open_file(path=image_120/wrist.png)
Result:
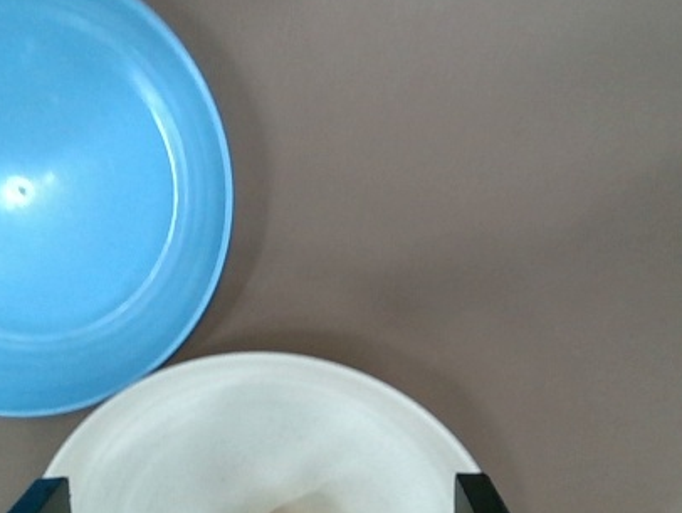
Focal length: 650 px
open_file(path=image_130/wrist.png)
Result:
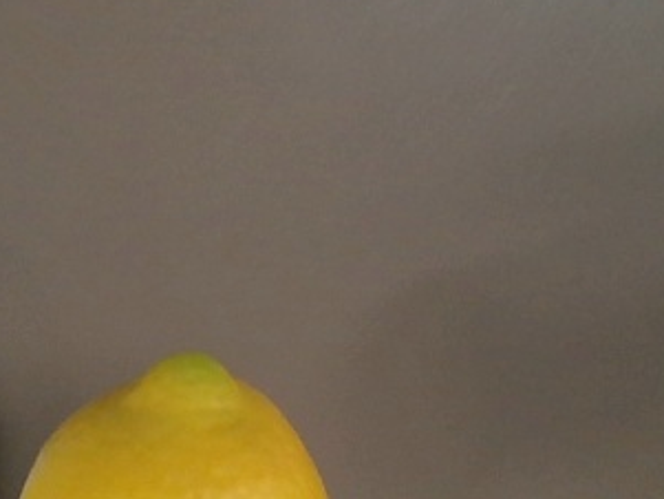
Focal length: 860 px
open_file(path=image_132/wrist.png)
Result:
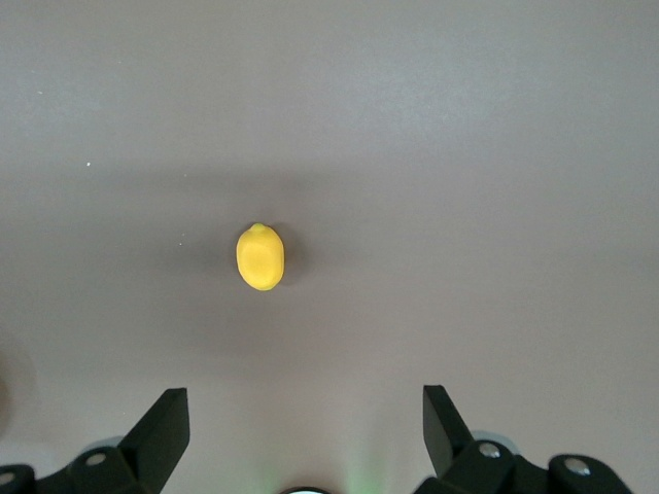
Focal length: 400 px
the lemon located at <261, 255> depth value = 50.6 centimeters
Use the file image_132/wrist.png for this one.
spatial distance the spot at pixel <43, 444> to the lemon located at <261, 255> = 53.8 centimeters
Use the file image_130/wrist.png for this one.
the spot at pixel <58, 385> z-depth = 31.7 centimeters
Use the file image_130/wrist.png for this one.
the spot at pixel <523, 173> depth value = 33.4 centimeters
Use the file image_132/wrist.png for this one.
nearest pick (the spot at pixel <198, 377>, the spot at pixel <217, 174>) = the spot at pixel <217, 174>
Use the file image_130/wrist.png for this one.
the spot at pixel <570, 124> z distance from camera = 33.5 centimeters
